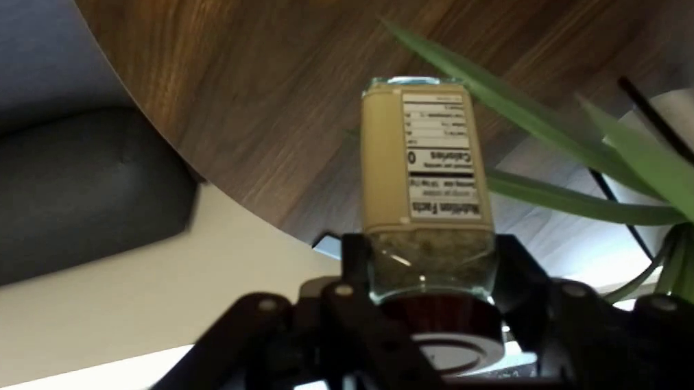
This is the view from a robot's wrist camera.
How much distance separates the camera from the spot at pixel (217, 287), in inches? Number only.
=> 42
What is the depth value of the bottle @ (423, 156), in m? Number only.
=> 0.17
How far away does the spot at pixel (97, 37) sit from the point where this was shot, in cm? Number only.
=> 35
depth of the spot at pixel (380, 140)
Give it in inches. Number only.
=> 7
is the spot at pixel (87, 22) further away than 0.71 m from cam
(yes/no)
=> no
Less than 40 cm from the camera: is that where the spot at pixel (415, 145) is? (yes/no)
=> yes
